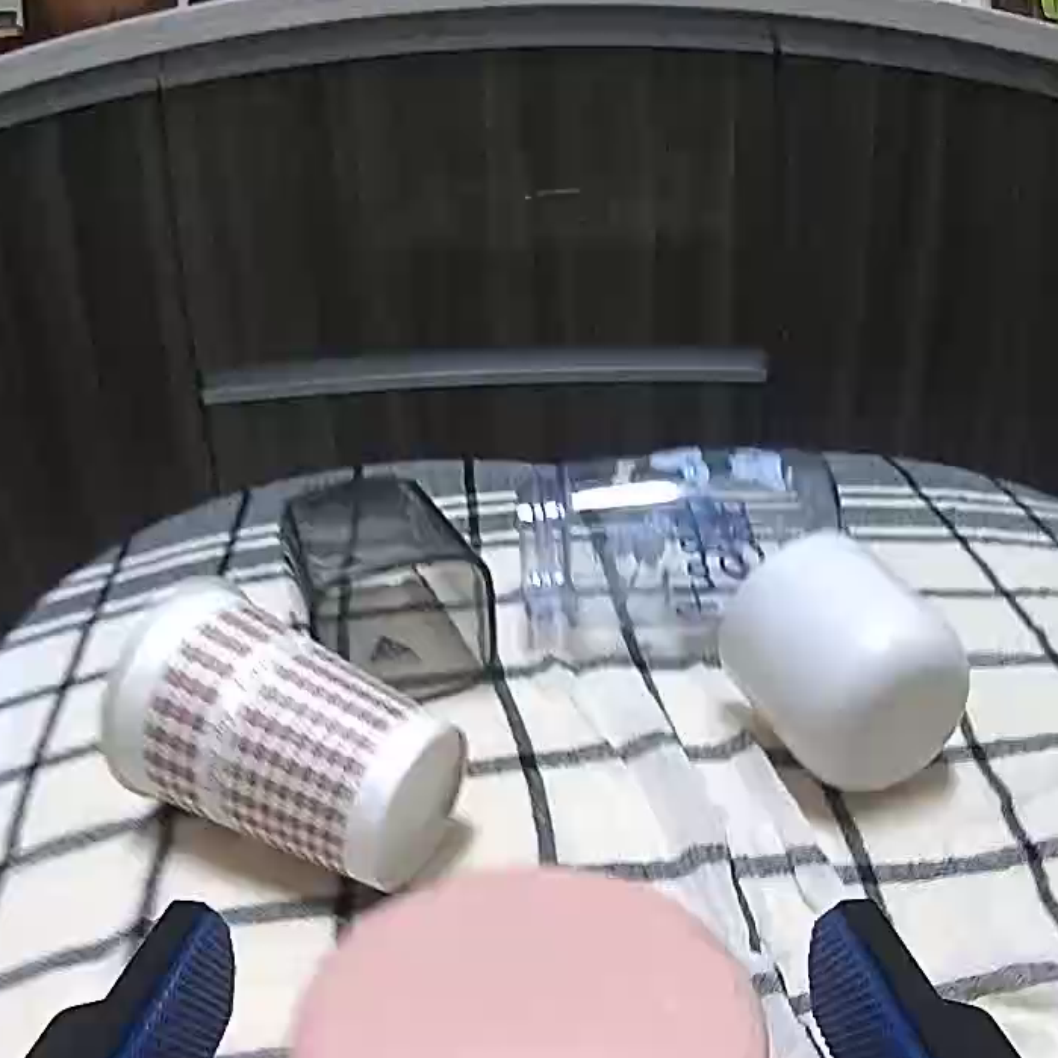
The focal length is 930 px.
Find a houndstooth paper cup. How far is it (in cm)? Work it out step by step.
Location: (232, 718)
Endpoints: (244, 832), (320, 648)
Size in pixels = sqrt((320 - 244)^2 + (832 - 648)^2) = 199 px
True size: about 5.6 cm
Distance from the camera = focal length * true size / size in pixels = 930 * 5.6 / 199 = 26.2 cm
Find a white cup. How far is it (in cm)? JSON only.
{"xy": [854, 671], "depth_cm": 26.3}
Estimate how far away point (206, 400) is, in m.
0.921
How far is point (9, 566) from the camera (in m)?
1.027
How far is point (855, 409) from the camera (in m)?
0.920
